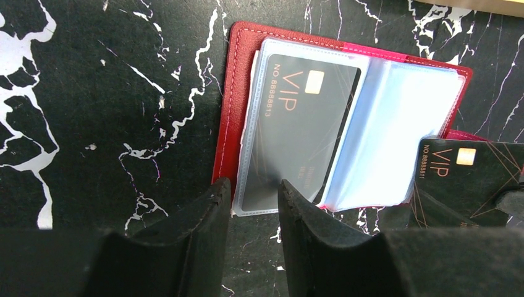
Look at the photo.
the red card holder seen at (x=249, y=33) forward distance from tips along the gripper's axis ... 3.6 centimeters
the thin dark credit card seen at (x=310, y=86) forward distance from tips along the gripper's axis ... 2.7 centimeters
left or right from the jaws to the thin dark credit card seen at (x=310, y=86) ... right
